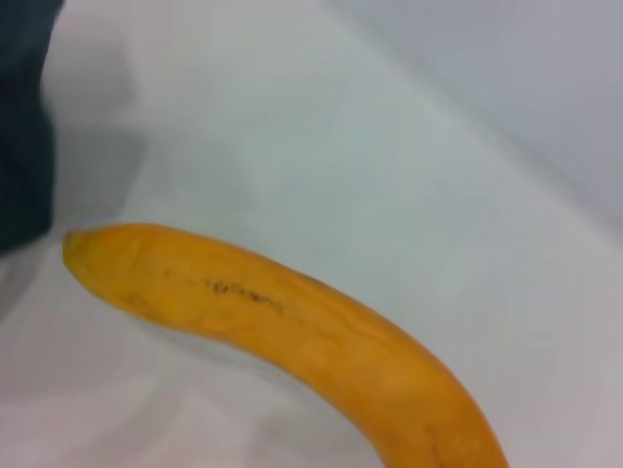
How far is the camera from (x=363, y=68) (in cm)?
41.7

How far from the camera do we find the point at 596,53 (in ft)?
1.042

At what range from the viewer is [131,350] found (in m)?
0.289

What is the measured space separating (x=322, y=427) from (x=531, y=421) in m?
0.112

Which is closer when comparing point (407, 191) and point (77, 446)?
point (77, 446)

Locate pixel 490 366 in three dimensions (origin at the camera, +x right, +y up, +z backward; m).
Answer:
(0.094, -0.071, -0.323)

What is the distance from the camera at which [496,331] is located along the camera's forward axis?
1.099 ft

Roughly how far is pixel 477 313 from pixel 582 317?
67 millimetres

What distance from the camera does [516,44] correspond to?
34.5 cm

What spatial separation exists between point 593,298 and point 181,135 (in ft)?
0.890

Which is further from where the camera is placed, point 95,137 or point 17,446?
point 95,137

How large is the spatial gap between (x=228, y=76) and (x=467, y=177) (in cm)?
17.6

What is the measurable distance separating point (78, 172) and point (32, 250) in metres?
0.054

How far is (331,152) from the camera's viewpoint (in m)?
0.383

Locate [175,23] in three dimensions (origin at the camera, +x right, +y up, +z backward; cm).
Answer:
(-10.2, 15.2, -42.5)

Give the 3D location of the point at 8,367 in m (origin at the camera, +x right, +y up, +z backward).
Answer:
(-0.141, -0.060, -0.271)

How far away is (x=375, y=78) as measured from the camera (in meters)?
0.414

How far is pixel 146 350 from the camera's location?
291 mm

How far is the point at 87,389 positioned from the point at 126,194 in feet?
0.367

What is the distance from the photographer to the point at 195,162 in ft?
1.179
